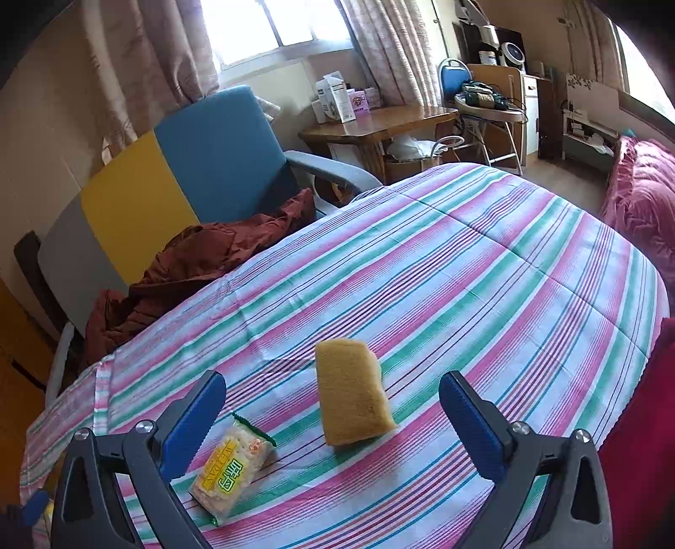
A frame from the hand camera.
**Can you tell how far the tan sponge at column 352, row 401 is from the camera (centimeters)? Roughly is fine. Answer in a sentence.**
The camera sees the tan sponge at column 352, row 401 at a depth of 17 centimeters.

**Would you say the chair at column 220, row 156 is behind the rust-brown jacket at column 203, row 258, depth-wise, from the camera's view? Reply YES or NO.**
YES

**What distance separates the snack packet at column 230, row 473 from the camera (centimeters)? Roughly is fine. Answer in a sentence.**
In this image, the depth of the snack packet at column 230, row 473 is roughly 17 centimeters.

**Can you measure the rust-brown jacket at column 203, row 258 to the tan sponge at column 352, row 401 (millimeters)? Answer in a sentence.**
Between the rust-brown jacket at column 203, row 258 and the tan sponge at column 352, row 401, the distance is 440 millimeters.

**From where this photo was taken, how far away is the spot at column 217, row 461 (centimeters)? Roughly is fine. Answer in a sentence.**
The spot at column 217, row 461 is at a depth of 19 centimeters.

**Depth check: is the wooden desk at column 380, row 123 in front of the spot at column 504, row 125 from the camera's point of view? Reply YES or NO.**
YES

